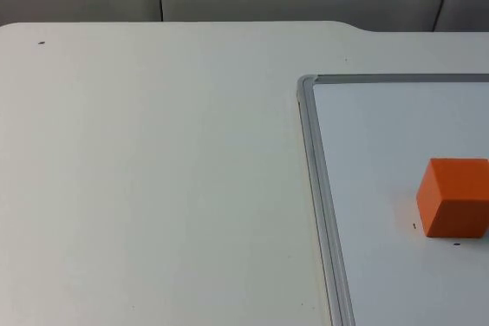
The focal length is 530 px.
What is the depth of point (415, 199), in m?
0.510
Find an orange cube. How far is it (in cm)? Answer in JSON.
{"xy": [454, 198], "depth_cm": 43.7}
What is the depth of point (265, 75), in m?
0.657
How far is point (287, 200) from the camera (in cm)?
51.9
